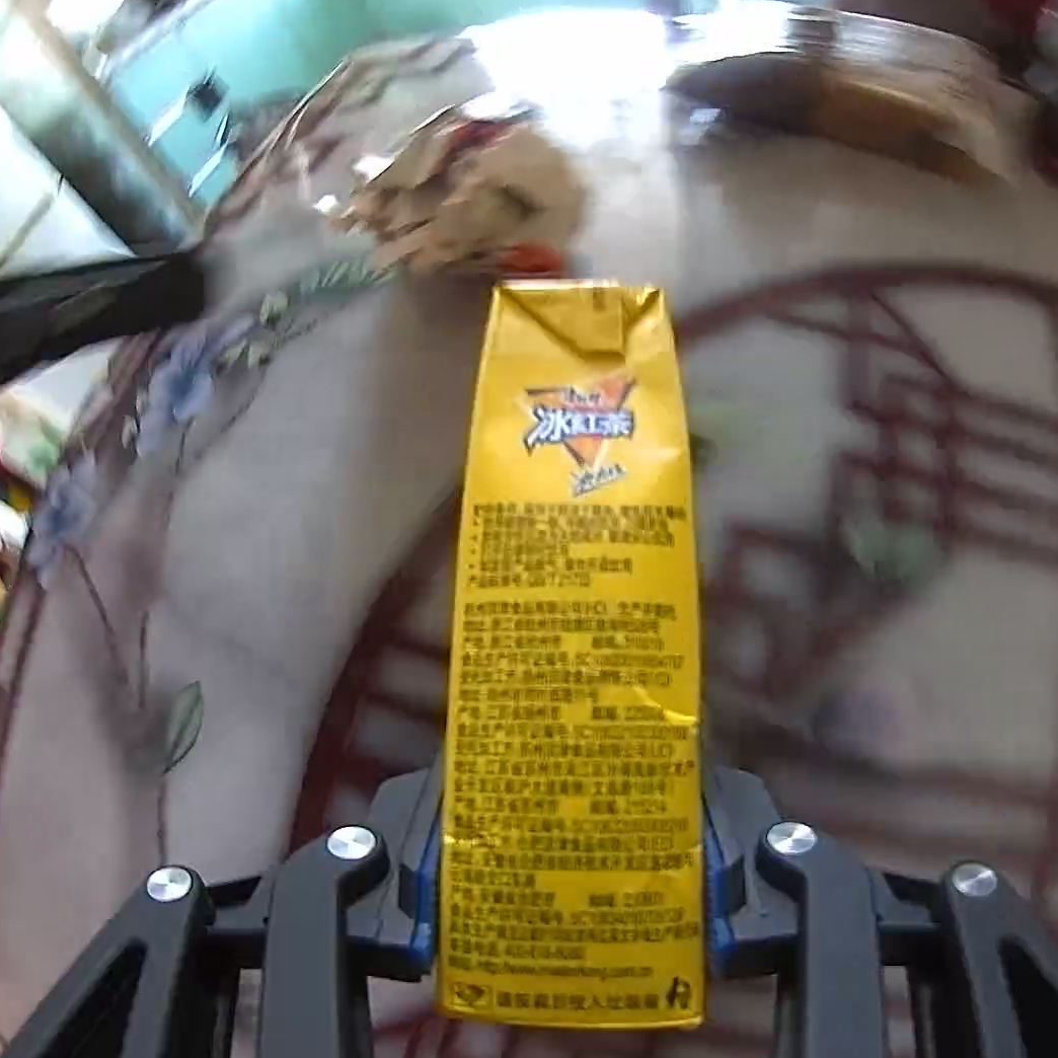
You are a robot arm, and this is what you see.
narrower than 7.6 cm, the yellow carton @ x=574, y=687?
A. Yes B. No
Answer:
A
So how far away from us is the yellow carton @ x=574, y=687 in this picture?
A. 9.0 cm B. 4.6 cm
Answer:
A
